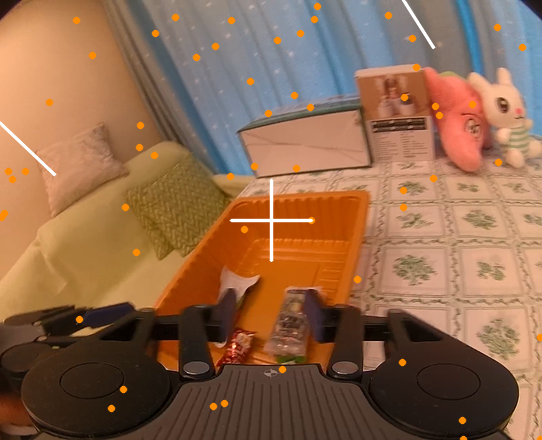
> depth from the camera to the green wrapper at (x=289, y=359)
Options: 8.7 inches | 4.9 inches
8.7 inches
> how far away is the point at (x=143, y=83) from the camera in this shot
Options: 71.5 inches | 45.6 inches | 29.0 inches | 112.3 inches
45.6 inches
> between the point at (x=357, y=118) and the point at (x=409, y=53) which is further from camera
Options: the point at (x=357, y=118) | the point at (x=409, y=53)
the point at (x=409, y=53)
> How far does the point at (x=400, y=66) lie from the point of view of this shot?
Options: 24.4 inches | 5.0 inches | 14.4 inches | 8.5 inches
14.4 inches
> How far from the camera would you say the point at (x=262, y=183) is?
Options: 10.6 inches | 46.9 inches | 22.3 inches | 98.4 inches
22.3 inches
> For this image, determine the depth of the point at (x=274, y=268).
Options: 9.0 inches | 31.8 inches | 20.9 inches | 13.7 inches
13.7 inches
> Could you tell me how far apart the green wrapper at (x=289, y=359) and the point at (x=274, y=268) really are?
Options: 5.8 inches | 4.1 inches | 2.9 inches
5.8 inches
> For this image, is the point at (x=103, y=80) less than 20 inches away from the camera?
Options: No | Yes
No
